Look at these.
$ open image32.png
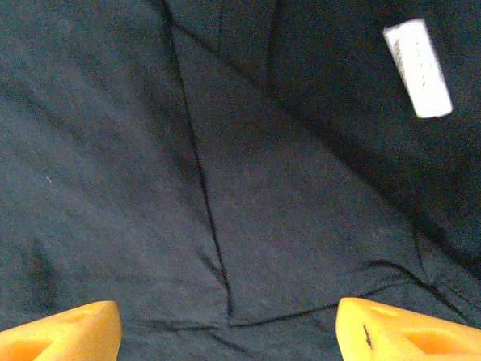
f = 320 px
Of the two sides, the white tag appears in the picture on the right.
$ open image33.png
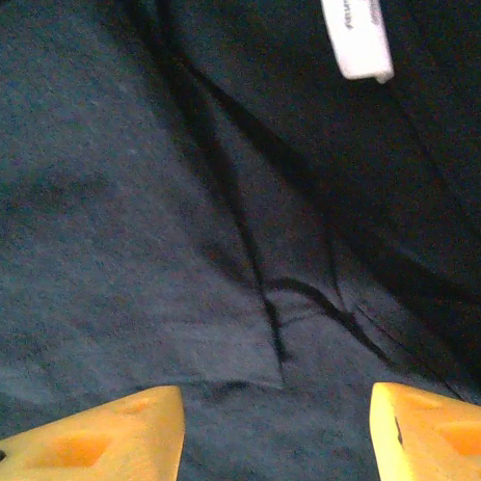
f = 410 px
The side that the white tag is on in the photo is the right.
